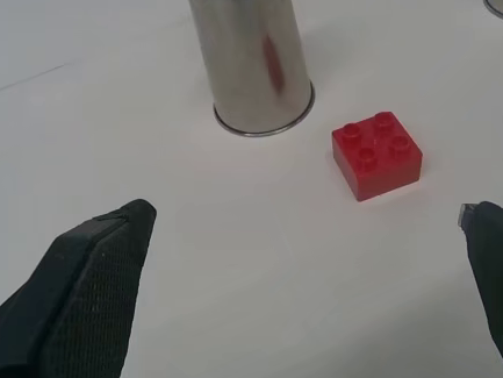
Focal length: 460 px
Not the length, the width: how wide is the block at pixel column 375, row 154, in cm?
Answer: around 3.5 centimetres
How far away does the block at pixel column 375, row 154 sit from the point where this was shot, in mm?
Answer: around 198 millimetres
